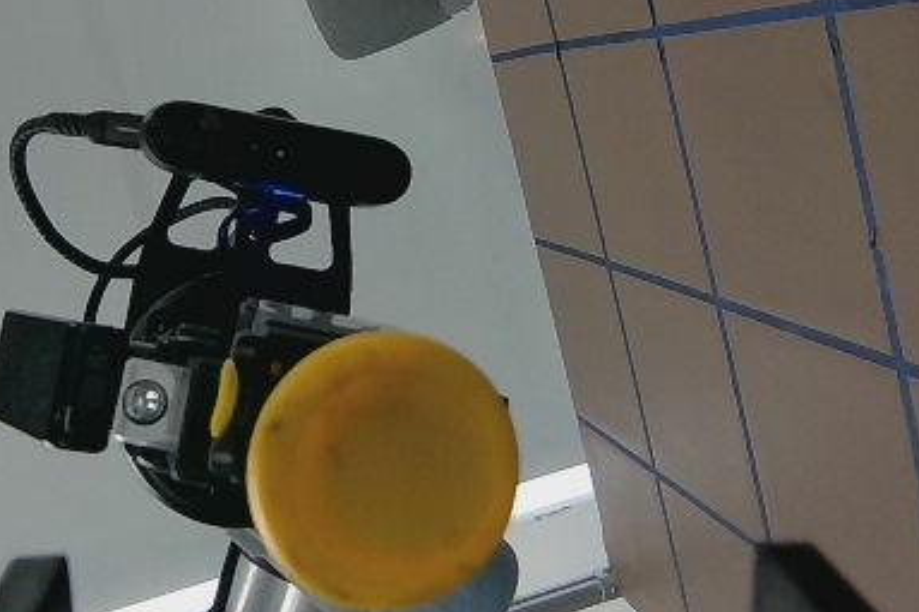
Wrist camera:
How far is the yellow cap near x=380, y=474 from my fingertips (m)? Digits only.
0.016
